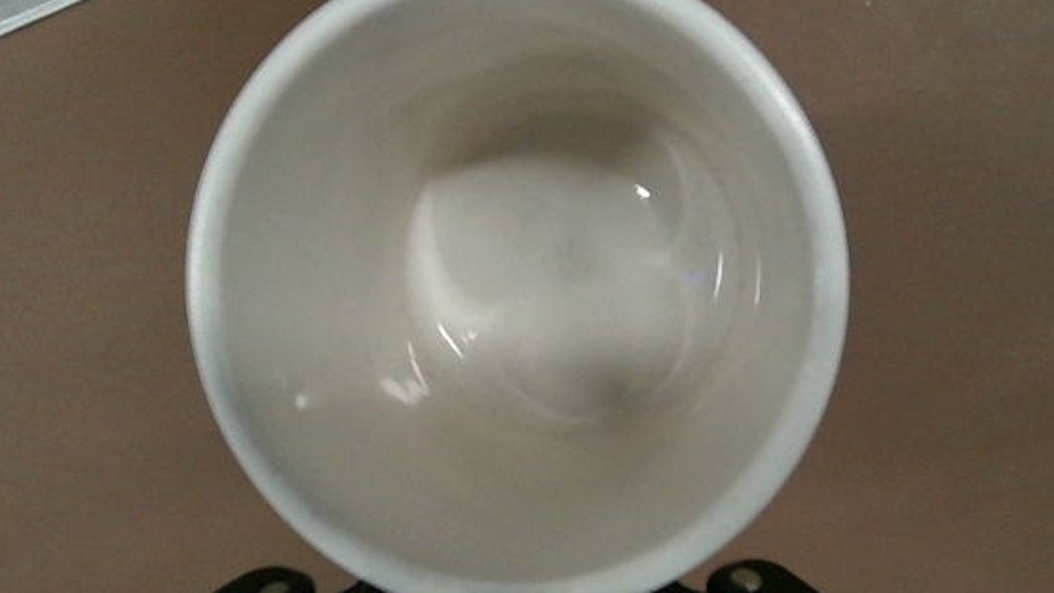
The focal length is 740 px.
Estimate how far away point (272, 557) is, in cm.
30.1
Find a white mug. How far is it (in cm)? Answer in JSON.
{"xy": [519, 240], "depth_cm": 19.7}
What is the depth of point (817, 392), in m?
0.104
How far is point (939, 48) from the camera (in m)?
0.249
